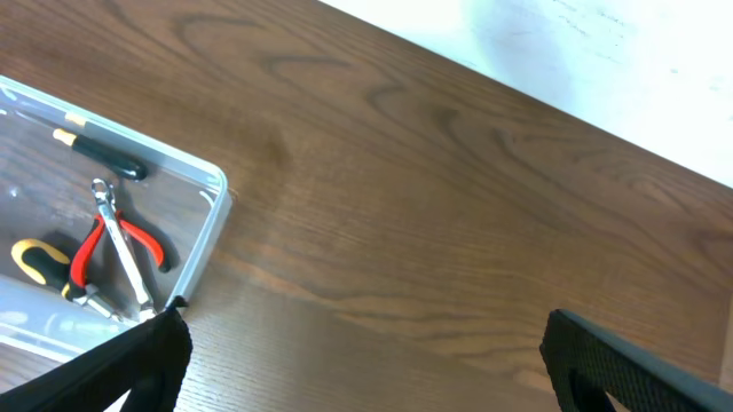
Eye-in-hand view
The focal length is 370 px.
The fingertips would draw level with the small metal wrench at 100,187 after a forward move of 296 millimeters.
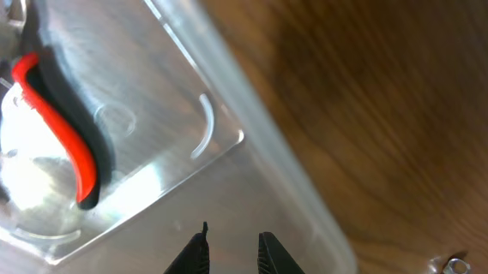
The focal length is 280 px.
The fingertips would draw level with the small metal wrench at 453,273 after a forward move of 126 millimeters.
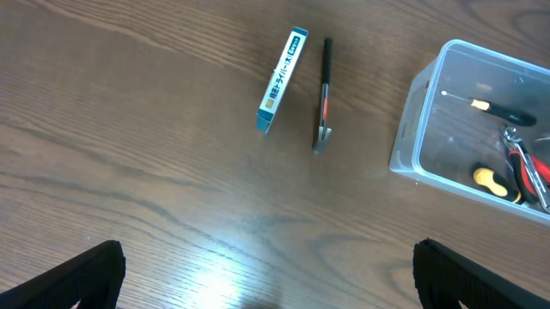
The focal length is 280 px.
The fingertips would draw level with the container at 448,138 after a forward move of 337 millimeters.
